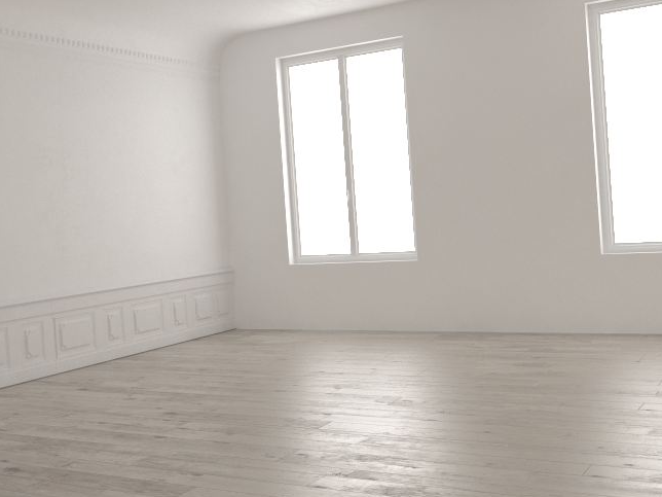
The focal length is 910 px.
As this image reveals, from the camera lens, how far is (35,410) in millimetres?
7363

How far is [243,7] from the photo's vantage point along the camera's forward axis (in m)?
10.1

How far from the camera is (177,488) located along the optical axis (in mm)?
5013

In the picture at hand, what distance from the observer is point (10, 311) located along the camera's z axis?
858 cm

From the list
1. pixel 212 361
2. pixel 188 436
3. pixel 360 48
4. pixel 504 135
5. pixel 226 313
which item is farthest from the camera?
pixel 226 313

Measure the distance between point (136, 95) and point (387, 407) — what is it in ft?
17.6

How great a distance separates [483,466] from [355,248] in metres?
6.22

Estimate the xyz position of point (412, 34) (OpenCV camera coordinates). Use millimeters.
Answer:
(941, -2476, 10548)

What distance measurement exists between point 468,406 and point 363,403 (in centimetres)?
79

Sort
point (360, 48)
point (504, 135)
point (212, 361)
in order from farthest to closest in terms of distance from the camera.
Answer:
point (360, 48)
point (504, 135)
point (212, 361)

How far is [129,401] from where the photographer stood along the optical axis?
7.50 m

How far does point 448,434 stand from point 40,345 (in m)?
4.75

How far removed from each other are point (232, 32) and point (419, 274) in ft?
12.6

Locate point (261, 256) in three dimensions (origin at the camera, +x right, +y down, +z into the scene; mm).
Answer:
(-899, 105, 11723)

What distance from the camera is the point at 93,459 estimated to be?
5.71m

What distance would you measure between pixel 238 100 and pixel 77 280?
140 inches

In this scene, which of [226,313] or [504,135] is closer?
[504,135]

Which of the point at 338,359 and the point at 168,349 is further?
the point at 168,349

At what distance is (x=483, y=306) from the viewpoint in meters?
10.4

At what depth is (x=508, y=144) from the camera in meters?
10.1

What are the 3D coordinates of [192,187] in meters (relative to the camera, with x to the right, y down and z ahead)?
(-1.73, -0.76, 11.27)

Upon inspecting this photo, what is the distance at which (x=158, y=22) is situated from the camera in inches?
406

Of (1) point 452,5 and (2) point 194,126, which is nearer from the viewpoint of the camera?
(1) point 452,5
